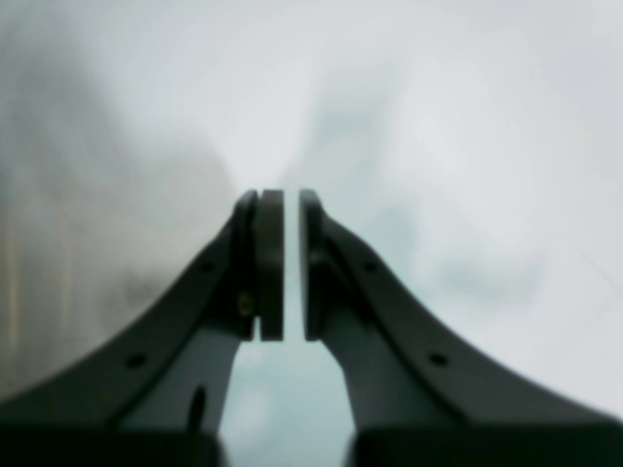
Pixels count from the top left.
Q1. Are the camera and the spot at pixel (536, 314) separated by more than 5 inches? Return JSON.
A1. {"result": true}

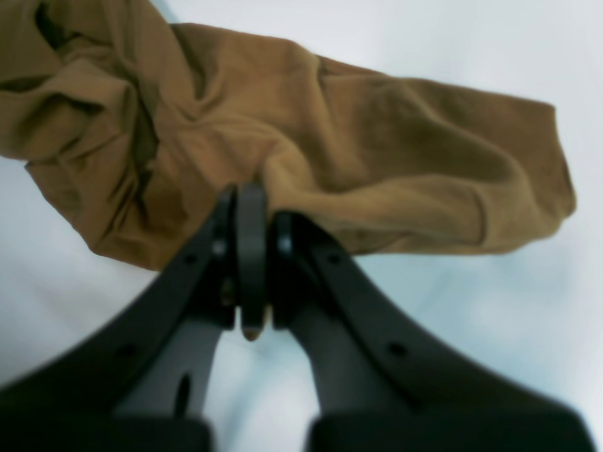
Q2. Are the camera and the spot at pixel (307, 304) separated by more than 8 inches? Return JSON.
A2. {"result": false}

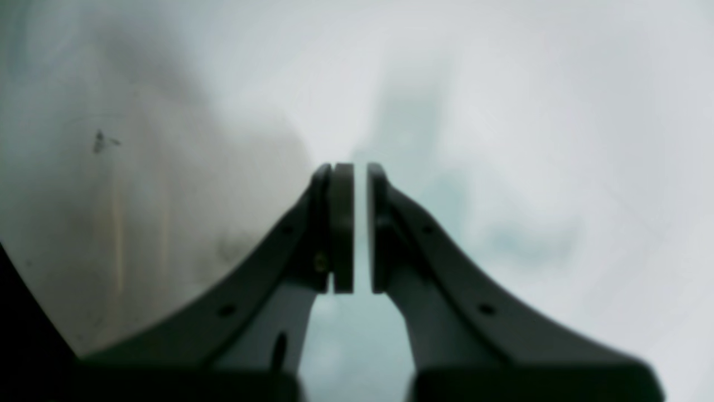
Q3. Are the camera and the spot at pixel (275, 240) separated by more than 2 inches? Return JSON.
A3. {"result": true}

